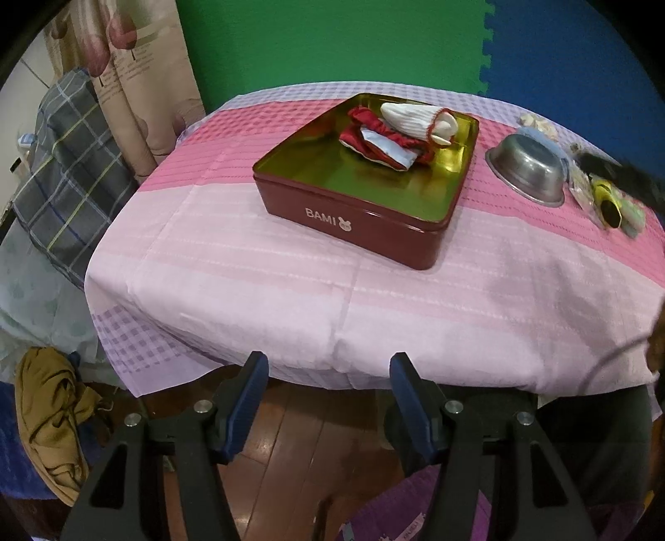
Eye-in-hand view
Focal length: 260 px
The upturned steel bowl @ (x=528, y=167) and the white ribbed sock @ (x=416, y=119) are 0.15 metres apart.
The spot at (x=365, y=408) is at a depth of 0.64 metres.
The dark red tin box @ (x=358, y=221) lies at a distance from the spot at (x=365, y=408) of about 0.60 metres.
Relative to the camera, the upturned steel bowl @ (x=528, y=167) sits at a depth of 0.21 metres.
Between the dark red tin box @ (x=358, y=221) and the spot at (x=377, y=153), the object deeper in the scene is the spot at (x=377, y=153).
